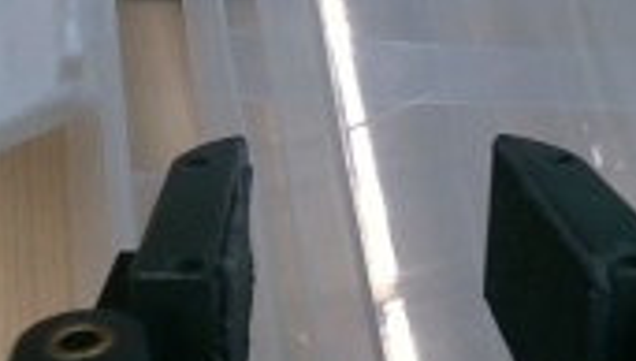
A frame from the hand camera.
What's the z-distance of the white latch at pixel (13, 42) from the camera? Roughly is fine. Say it as you would aloud.
twenty centimetres
Which has the larger depth value, the spot at pixel (39, 247) or the spot at pixel (191, 258)?
the spot at pixel (39, 247)
I'd like the distance from the camera to the spot at pixel (559, 217). Roughly is fine. Say it as you would aloud.
eight centimetres
Would the spot at pixel (515, 247) be farther from the viewpoint than the spot at pixel (150, 20)?
no
Range to the spot at pixel (202, 262)? Roughly is fine. Say it as you would aloud.
eight centimetres
Find the distance between the spot at pixel (574, 195) and the camera. Roughly is fine. Say it as you would aloud.
nine centimetres
